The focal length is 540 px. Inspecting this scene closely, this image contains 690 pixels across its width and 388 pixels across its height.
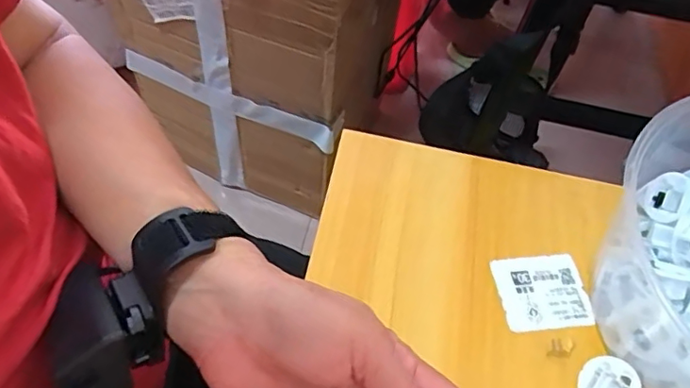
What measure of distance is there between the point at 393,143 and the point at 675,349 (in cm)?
21.8

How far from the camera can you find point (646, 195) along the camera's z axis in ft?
1.18

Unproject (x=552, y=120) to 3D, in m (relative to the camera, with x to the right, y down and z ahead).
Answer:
(0.290, -0.103, 0.751)

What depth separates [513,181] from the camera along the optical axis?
405mm

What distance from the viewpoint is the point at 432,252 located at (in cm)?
37.1

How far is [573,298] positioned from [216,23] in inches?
20.09

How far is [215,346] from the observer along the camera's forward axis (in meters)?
0.24

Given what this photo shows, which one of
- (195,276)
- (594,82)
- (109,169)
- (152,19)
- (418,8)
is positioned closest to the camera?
(195,276)

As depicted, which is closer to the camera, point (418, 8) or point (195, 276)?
point (195, 276)

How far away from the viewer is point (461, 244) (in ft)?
1.23

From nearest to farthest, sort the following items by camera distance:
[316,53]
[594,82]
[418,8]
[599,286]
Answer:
[599,286] → [316,53] → [418,8] → [594,82]

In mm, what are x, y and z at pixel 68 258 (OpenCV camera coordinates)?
(-144, 33, 281)

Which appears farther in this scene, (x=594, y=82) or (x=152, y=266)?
(x=594, y=82)

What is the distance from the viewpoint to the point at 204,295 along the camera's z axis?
0.24 metres

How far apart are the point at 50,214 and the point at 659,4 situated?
0.60 meters

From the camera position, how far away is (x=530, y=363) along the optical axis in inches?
13.09

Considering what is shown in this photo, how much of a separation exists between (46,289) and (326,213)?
18.0 cm

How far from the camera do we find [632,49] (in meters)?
1.26

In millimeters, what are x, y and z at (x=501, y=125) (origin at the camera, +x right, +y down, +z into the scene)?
(241, -106, 825)

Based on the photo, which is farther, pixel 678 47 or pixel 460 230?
pixel 678 47

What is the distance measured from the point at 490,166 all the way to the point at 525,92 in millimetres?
385

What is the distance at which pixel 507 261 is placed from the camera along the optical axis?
36.8 cm

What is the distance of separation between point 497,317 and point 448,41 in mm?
929
